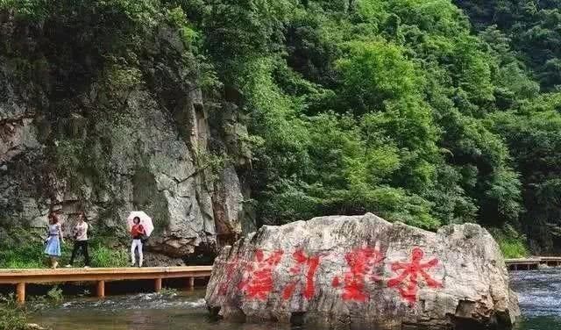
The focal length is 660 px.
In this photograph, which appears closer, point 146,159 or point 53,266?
point 53,266

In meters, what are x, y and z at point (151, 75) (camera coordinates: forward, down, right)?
(20.11, -2.73, -3.97)

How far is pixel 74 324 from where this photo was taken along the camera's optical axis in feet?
32.4

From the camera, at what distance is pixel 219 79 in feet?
73.2

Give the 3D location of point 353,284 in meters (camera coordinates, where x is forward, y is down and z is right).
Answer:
(9.95, 1.82, 1.11)

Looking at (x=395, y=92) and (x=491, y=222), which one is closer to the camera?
(x=395, y=92)

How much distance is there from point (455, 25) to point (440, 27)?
1642 millimetres

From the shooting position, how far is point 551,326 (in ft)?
33.6

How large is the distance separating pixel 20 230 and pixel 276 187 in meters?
9.62

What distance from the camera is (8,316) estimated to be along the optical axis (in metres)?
8.30

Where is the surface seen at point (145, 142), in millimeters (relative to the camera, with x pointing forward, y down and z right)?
(19031, -649, -3934)

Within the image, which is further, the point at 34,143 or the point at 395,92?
the point at 395,92

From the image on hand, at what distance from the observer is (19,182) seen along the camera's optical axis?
1667cm

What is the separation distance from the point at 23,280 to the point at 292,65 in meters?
20.5

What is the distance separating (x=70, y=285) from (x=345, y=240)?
823cm

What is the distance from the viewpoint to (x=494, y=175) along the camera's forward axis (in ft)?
115

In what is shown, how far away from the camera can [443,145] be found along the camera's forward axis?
3409 centimetres

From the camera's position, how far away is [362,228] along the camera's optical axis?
34.1 ft

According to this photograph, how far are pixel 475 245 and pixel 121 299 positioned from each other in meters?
7.82

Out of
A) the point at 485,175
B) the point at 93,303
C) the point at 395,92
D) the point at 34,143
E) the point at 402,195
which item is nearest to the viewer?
the point at 93,303

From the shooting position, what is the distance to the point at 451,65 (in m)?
42.7

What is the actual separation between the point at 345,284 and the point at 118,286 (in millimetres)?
8440

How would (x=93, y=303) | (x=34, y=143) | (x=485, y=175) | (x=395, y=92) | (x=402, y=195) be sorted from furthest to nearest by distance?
(x=485, y=175)
(x=395, y=92)
(x=402, y=195)
(x=34, y=143)
(x=93, y=303)
